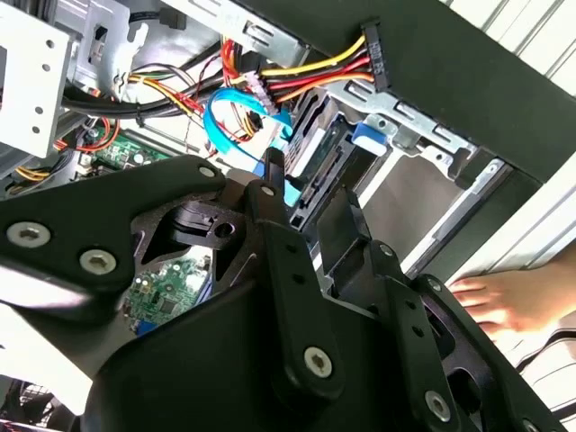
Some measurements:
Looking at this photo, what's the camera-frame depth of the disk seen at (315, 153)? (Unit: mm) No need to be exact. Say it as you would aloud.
one hundred eighty-seven millimetres
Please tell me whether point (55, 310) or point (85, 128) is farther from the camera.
point (85, 128)
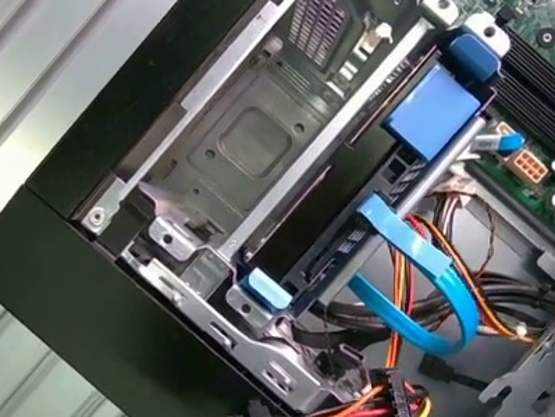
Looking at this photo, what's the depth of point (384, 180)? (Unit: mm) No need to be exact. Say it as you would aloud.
one hundred ninety-seven millimetres
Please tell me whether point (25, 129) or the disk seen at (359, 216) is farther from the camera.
point (25, 129)
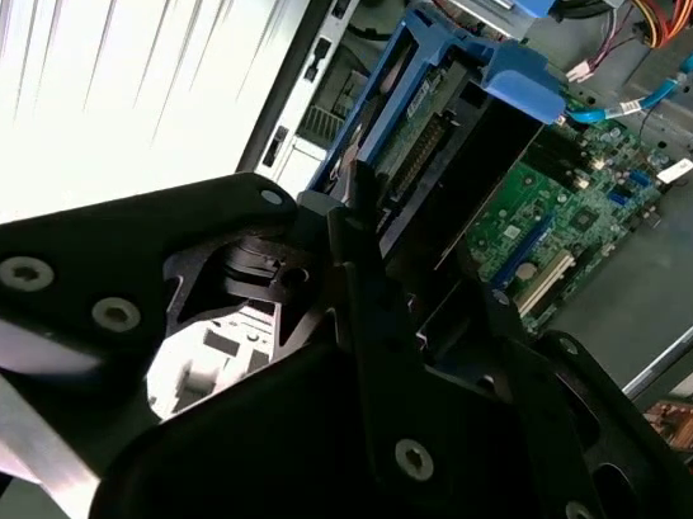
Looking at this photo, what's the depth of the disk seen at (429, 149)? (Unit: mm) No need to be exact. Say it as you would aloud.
one hundred twenty-nine millimetres
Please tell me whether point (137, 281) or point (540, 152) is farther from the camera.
point (540, 152)
